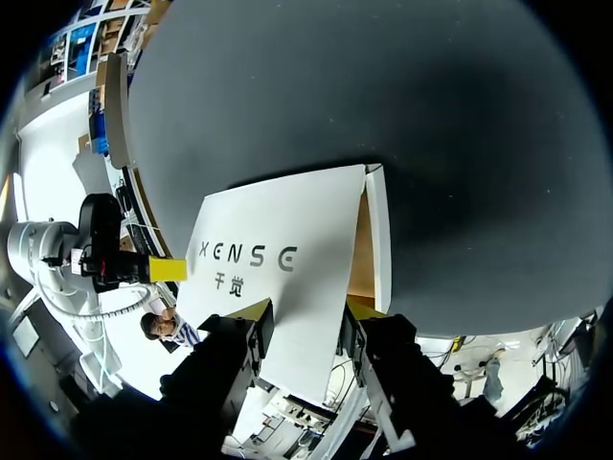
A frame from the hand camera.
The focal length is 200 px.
Operator: The spot at pixel (153,231) — depth, in m? Leave out the unit.
Robot: 1.006
Operator: At what distance from the camera does the spot at pixel (284,195) appear, in m? Leave out the unit.
Robot: 0.154
Operator: distance from camera to the spot at pixel (329,109), in m? Leave out the unit.
Robot: 0.143
